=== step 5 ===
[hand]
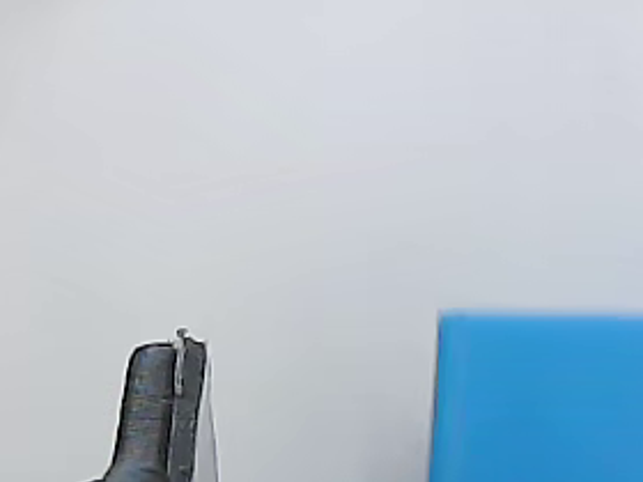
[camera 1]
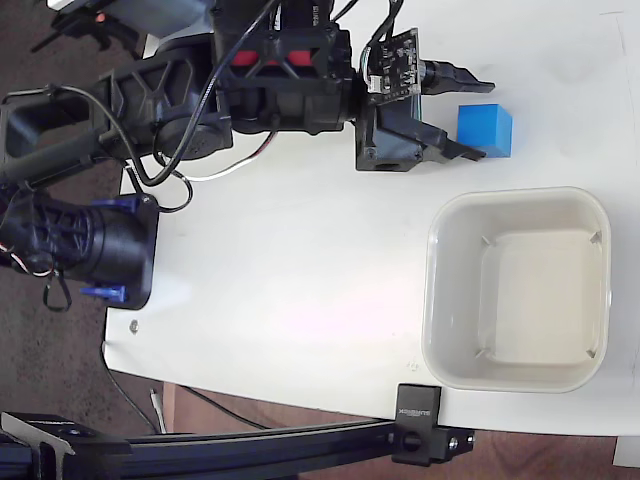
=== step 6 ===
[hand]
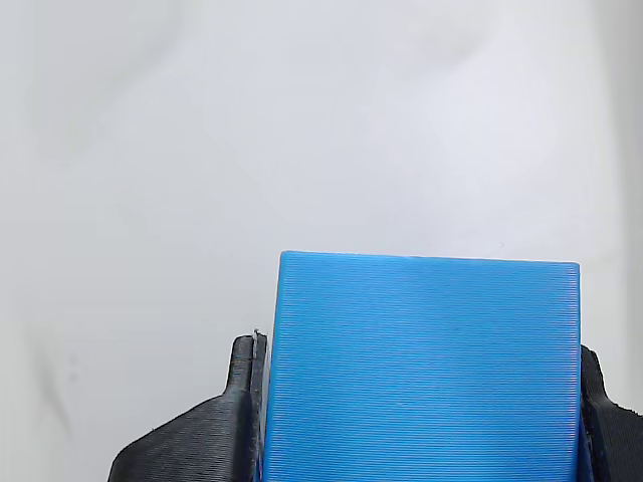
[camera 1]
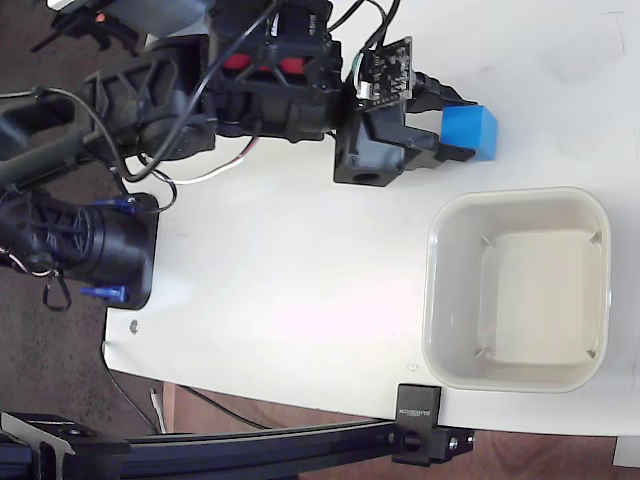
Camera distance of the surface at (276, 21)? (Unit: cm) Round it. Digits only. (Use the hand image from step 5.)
17
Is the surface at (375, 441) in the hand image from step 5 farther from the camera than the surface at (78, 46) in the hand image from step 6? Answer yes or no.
no
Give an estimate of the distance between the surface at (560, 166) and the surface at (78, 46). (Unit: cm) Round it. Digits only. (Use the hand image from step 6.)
14
